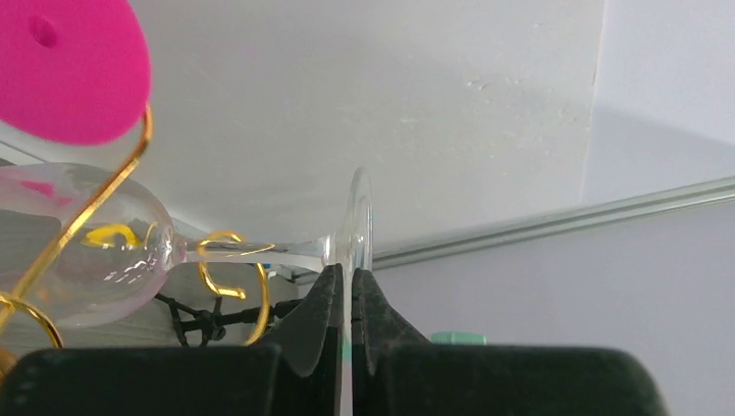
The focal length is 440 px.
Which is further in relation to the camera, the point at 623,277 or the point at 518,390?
the point at 623,277

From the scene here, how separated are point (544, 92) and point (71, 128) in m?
0.464

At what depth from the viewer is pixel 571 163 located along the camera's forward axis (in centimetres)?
64.4

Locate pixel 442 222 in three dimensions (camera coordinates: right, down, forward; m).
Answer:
(0.135, 0.027, 0.796)

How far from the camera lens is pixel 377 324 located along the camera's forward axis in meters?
0.093

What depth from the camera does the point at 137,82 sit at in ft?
0.537

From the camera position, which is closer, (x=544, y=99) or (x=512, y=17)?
(x=512, y=17)

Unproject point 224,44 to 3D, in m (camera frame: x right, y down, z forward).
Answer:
(-0.123, -0.141, 0.378)

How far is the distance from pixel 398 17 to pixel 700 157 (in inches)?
21.71

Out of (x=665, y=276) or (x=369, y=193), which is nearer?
(x=369, y=193)

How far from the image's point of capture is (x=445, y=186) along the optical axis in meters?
0.663

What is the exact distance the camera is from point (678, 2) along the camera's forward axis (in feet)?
1.305

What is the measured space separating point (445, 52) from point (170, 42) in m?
0.244

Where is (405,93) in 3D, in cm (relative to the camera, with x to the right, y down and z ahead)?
(3.9, -11.9, 46.5)

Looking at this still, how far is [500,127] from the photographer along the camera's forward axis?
1.777ft

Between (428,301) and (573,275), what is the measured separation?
0.873 ft

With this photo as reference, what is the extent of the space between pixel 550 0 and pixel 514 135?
0.654 ft

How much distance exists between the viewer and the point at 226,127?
1.577 ft

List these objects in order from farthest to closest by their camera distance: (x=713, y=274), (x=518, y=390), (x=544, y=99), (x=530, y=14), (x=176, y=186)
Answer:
(x=713, y=274)
(x=176, y=186)
(x=544, y=99)
(x=530, y=14)
(x=518, y=390)

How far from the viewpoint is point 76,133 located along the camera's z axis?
138mm

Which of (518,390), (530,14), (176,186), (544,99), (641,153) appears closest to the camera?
(518,390)

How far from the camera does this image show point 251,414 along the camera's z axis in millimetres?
31

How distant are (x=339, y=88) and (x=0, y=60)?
13.38 inches
